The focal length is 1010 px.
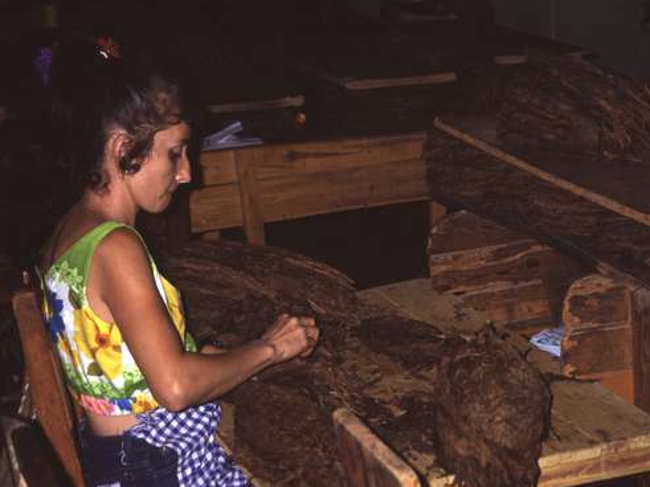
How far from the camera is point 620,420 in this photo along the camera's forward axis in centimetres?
286

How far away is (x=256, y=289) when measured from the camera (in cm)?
395

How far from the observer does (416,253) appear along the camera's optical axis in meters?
7.74

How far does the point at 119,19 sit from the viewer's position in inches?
360

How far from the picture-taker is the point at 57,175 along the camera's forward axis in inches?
115

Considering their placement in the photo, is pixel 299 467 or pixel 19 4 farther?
pixel 19 4

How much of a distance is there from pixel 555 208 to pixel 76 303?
2.07 metres

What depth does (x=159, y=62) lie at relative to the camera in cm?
281

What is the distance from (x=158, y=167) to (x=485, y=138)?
6.06 feet

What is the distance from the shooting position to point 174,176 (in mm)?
2862

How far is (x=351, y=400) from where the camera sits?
3.06 metres

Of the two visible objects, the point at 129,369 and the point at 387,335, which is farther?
the point at 387,335

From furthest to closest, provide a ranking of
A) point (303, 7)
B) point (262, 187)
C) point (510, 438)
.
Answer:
point (303, 7) > point (262, 187) > point (510, 438)

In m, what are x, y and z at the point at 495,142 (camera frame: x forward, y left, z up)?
(4.17, -0.70, 0.42)

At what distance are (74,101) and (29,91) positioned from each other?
27cm

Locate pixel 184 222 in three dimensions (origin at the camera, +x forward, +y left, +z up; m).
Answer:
(5.61, 0.77, 0.11)

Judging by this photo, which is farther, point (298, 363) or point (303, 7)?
point (303, 7)

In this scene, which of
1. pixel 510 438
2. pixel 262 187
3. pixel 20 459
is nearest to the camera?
pixel 20 459

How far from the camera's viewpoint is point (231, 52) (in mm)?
7166

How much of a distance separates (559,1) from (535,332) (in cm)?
422

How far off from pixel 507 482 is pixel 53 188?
155cm

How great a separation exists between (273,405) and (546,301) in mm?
1991

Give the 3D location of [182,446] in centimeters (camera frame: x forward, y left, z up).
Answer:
(271, 38, -54)
